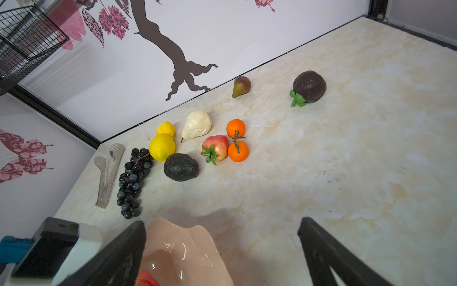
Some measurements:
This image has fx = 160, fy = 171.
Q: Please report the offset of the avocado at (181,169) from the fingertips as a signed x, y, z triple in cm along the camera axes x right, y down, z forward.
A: (-8.5, 1.7, 24.9)
